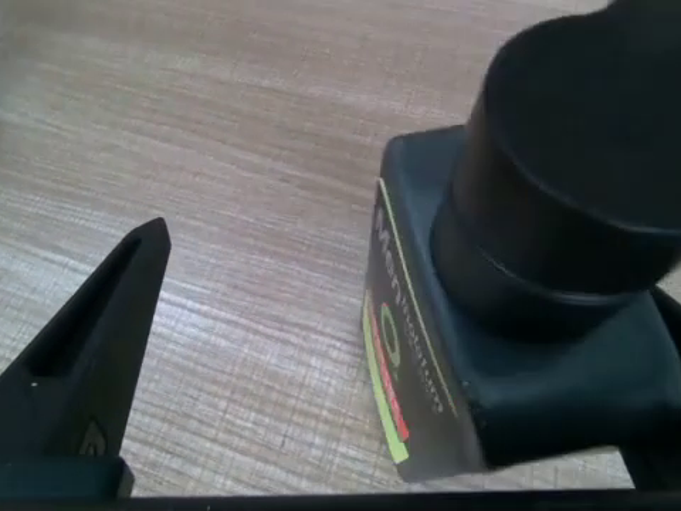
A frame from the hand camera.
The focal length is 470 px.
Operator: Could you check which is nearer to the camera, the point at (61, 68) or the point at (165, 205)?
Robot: point at (165, 205)
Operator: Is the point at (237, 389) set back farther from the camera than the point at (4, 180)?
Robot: Nope.
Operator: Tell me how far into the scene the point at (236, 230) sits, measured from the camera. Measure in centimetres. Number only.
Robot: 19.6
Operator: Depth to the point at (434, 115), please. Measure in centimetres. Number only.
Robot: 22.7
